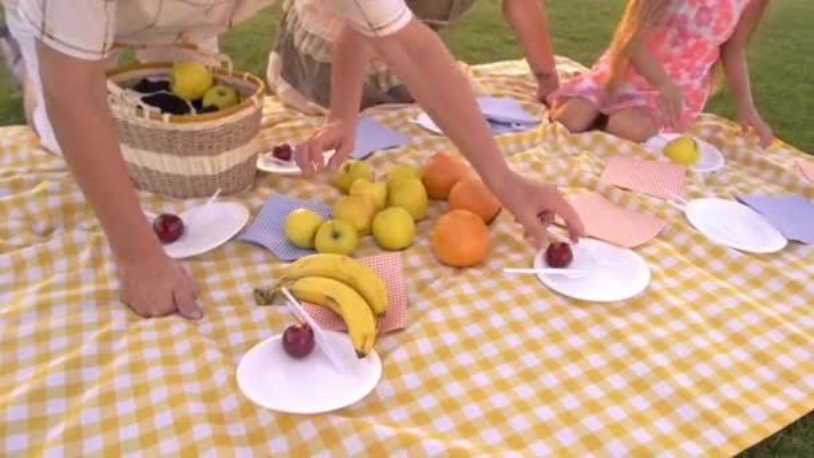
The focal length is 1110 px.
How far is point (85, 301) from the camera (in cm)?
167.4
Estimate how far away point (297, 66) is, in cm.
239.1
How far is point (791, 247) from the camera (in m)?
1.929
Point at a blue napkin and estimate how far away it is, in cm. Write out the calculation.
Location: (275, 226)
Edges: (245, 241), (320, 204)
Span in the image = √((320 − 245)² + (241 − 204)²) = 84 px
Real span ≈ 14.1 cm
Depth = focal length × real span ÷ span in the image = 1110 × 14.1 ÷ 84 = 186.3 cm
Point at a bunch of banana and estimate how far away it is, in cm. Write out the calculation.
Location: (338, 292)
Edges: (288, 268), (383, 315)
Span in the image = √((383 − 288)² + (315 − 268)²) = 106 px
Real span ≈ 15.6 cm
Depth = focal length × real span ÷ span in the image = 1110 × 15.6 ÷ 106 = 163.4 cm
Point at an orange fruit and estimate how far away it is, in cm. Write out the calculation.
Location: (459, 239)
Edges: (433, 232), (490, 247)
Span in the image = √((490 − 433)² + (247 − 232)²) = 59 px
Real span ≈ 9.6 cm
Depth = focal length × real span ÷ span in the image = 1110 × 9.6 ÷ 59 = 180.6 cm
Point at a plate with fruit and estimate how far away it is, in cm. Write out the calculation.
Location: (305, 372)
Edges: (237, 372), (380, 372)
Span in the image = 380 − 237 = 143 px
Real span ≈ 19.7 cm
Depth = focal length × real span ÷ span in the image = 1110 × 19.7 ÷ 143 = 152.9 cm
